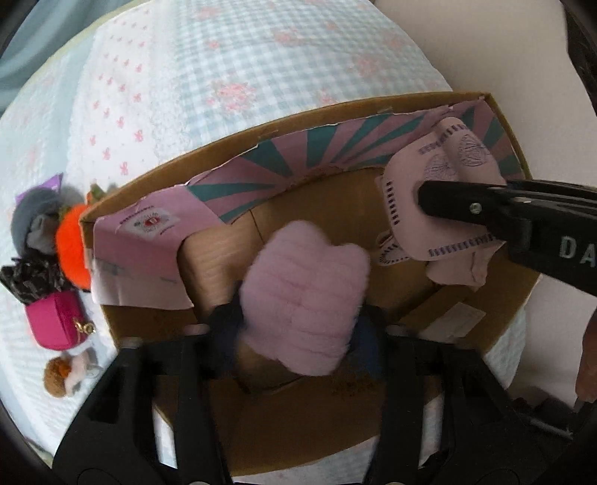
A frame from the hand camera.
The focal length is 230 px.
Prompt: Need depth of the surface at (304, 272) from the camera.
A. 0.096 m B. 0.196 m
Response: A

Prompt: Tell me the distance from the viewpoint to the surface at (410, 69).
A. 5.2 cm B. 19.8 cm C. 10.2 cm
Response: B

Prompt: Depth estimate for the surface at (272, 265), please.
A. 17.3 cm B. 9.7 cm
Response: B

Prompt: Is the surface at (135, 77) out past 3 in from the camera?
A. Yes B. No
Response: A

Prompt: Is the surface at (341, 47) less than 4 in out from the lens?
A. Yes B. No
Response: B

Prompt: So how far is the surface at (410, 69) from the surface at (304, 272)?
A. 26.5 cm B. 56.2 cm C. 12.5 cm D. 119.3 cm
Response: A

